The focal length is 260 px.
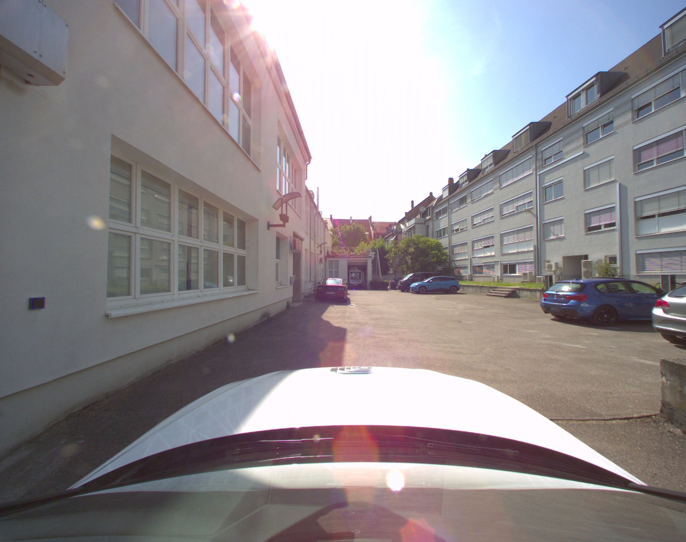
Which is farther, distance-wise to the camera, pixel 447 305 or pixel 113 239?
pixel 447 305

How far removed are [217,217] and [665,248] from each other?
856 inches

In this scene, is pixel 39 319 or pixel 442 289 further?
pixel 442 289

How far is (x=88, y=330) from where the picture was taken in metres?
2.79

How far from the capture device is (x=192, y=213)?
5662 millimetres

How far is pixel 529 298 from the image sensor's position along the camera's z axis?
16119 mm

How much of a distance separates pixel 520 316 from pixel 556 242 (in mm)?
15458

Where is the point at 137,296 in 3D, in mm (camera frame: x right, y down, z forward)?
(-3109, 398, 3793)

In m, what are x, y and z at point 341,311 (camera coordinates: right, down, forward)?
(-0.26, 1.77, 10.98)

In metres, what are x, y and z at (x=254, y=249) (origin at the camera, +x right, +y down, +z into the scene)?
(-2.84, -0.59, 7.84)

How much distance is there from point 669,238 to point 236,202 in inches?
835

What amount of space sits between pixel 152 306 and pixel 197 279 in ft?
6.33

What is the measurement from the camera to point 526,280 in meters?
22.8

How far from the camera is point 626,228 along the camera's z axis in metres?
15.6

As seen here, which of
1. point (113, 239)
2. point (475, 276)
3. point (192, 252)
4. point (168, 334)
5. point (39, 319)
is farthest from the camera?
point (475, 276)

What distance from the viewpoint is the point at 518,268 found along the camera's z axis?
80.3ft

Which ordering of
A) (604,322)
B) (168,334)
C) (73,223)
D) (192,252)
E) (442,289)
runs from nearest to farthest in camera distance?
(73,223), (168,334), (192,252), (604,322), (442,289)

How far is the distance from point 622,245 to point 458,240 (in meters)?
19.7

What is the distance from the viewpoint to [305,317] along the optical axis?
356 inches

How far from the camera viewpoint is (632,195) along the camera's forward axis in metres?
15.3

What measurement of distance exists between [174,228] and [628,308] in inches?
473

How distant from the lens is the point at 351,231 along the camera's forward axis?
61.7 meters

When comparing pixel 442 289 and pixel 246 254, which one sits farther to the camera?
pixel 442 289
